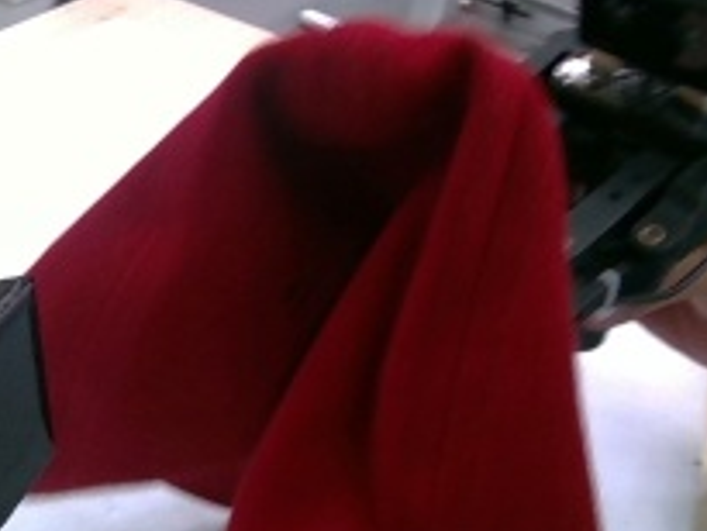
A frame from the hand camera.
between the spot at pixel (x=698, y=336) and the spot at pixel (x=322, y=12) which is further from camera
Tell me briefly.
It's the spot at pixel (x=322, y=12).
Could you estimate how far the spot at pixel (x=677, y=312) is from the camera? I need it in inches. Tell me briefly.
10.8 inches.
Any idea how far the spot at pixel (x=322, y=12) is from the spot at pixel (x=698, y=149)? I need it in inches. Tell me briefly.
approx 87.0 inches
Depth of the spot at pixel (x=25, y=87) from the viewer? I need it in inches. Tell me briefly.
Around 20.1 inches.
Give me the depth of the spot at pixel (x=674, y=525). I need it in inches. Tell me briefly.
Looks like 13.6 inches.
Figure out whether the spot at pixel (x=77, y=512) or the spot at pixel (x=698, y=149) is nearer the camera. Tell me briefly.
It's the spot at pixel (x=698, y=149).
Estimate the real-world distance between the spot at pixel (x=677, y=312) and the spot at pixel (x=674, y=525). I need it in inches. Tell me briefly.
Best guess: 5.0 inches.
